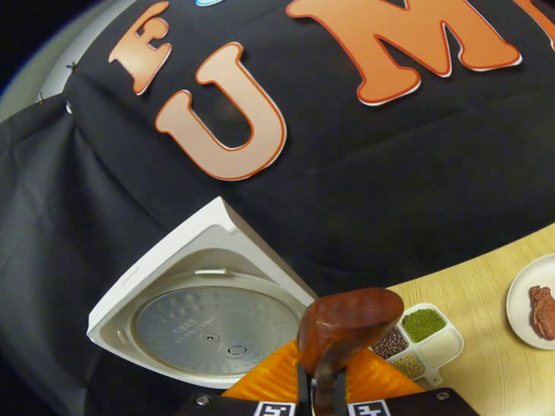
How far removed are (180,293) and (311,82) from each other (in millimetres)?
404

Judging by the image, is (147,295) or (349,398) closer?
(349,398)

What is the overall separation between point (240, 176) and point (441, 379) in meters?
0.569

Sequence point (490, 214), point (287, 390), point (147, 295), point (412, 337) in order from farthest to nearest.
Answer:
point (490, 214) > point (412, 337) > point (147, 295) > point (287, 390)

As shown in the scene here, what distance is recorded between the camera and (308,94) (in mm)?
387

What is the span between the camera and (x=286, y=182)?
1.599 ft

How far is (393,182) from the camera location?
0.427m

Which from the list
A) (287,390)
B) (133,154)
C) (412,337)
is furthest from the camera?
(133,154)

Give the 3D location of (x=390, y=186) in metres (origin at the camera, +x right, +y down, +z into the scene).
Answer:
(0.218, -0.050, 0.433)

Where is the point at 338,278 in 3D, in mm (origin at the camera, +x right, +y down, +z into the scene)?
(155, 208, 591)

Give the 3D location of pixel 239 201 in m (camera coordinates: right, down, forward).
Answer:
(-0.083, -0.018, 0.530)

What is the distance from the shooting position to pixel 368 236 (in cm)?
50.4

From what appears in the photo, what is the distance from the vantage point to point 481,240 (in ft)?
1.404

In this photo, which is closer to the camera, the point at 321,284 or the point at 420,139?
the point at 420,139

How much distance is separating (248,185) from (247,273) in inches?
14.03

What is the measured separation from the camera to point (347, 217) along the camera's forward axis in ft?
1.609

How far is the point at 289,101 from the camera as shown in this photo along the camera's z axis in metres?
0.405

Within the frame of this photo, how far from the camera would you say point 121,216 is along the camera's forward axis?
61.5 centimetres

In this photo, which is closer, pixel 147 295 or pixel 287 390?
pixel 287 390

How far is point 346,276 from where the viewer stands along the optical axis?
58.2 cm

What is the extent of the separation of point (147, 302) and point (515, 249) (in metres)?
0.612

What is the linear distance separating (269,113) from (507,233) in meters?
0.639

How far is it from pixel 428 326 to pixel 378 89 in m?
0.485
